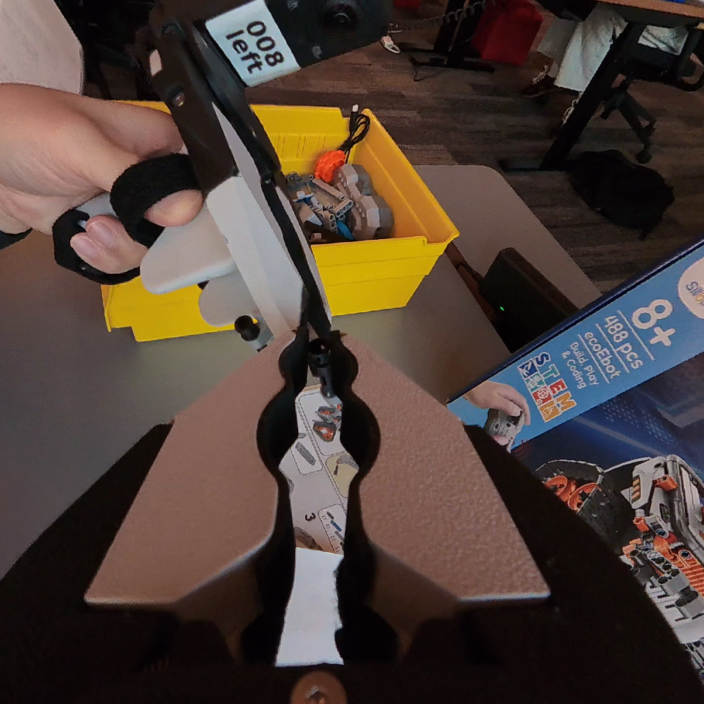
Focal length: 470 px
the large blue kit box located at (676, 482) or point (275, 254) in front - Point (275, 254).
point (278, 256) distance from viewpoint - 16.7cm.
d(the large blue kit box located at (676, 482), point (573, 200)) - 230.2cm.
point (499, 587) range from camera - 6.5cm.
lens-to-point (147, 445) distance - 8.8cm.
camera-nearest of point (573, 200) and point (356, 542) - Point (356, 542).
sensor-to-point (109, 375) distance - 36.6cm.
